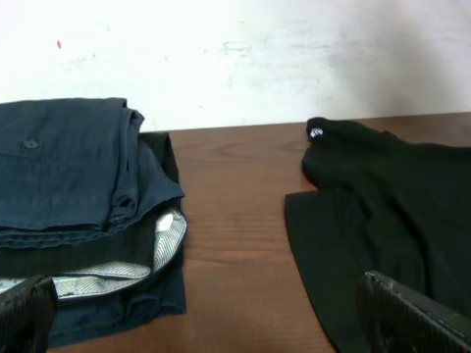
1. Pulling the small dark button at pixel column 29, row 143 toward the side edge of the photo it's farthest from: left or right?
[A] right
[B] left
A
2. Which way does the cloth at pixel column 16, row 175 travel if it's shoved inward, toward the photo's middle, right or left?
[A] left
[B] right
B
3. For someone looking through this camera's viewfinder, is the small dark button at pixel column 29, row 143 on their left or right?
[A] left
[B] right
A
